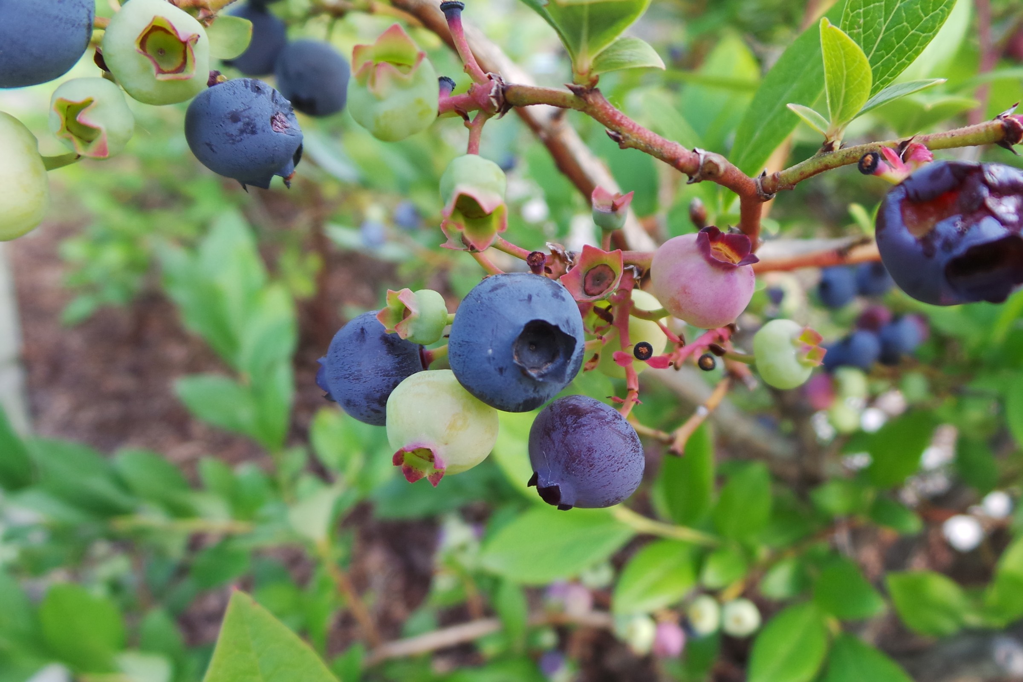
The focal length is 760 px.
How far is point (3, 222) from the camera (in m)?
0.079
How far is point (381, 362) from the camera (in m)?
0.087
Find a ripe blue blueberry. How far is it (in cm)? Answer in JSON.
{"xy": [517, 341], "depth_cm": 7.4}
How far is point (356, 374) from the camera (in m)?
0.087
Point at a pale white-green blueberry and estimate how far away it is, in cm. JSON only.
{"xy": [438, 426], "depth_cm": 7.8}
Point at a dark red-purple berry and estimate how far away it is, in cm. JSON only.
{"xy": [584, 454], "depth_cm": 7.9}
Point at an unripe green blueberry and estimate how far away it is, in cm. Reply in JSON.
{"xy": [393, 87], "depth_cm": 7.6}
